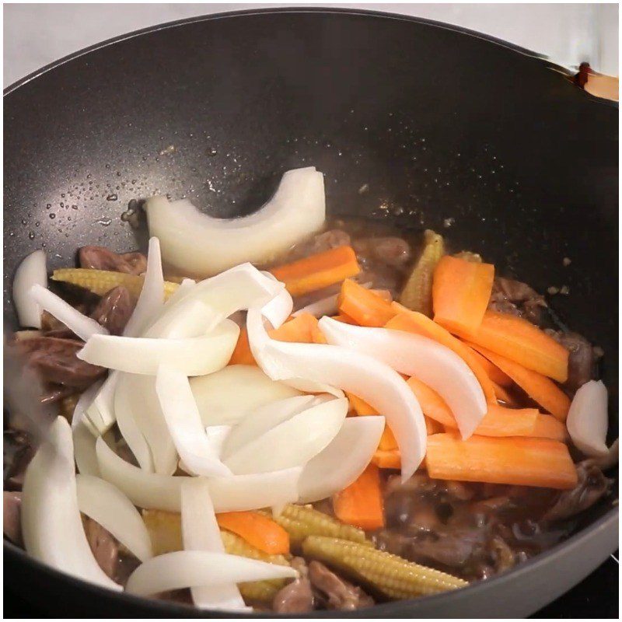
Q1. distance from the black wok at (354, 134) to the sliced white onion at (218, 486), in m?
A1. ~0.206 m

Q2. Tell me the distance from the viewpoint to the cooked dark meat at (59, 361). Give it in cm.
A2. About 44.0 cm from the camera.

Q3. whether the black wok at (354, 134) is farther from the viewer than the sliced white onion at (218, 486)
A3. yep

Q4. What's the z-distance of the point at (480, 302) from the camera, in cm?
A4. Estimated at 46.5 cm.

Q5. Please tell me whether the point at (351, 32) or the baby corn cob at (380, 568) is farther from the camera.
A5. Farther: the point at (351, 32)

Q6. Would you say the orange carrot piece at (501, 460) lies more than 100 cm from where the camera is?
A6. nope

